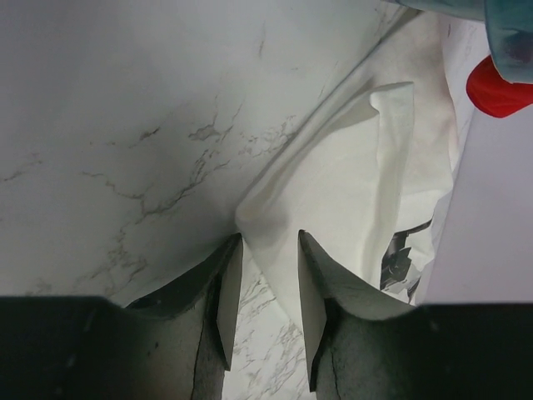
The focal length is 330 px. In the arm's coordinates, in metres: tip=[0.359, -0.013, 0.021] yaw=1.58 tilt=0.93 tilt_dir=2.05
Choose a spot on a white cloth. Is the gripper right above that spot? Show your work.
White cloth: pixel (363, 174)
Where the gripper would land: (250, 233)
Error right in the image ~ 0.082 m
Error up in the image ~ 0.007 m
Image right, in the arm's axes = (cos(yaw), sin(yaw)) = (cos(1.58), sin(1.58)) = (-0.009, 1.000)
Image up, in the arm's axes = (-sin(yaw), cos(yaw)) = (-1.000, -0.009)
Move = error right * image right + error up * image up = 0.082 * (-0.009, 1.000) + 0.007 * (-1.000, -0.009) = (-0.008, 0.082) m
Goal = tip + move = (0.359, -0.013) + (-0.008, 0.082) = (0.351, 0.069) m
Distance to move = sqrt((-0.008)**2 + 0.082**2) = 0.082 m
Lined up (within 0.02 m)? 0.082 >= 0.02, so no
